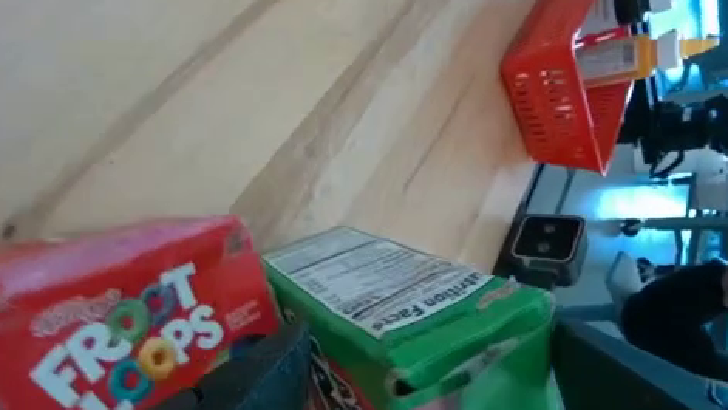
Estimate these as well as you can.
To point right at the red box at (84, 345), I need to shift 7.8cm to the left and 0.4cm down.
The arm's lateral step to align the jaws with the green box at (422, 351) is 0.2cm to the left.
